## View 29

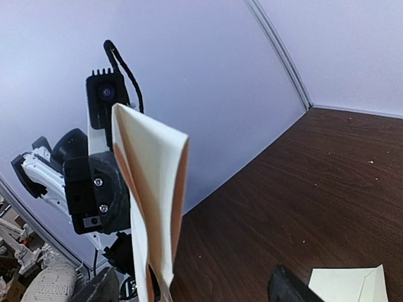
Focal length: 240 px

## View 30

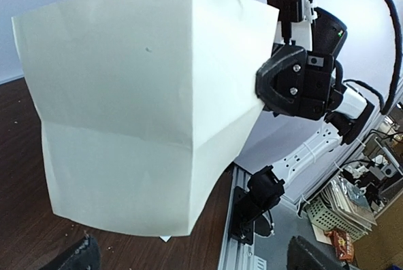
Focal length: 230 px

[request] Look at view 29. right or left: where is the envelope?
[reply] Right.
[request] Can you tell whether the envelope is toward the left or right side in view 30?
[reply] Left.
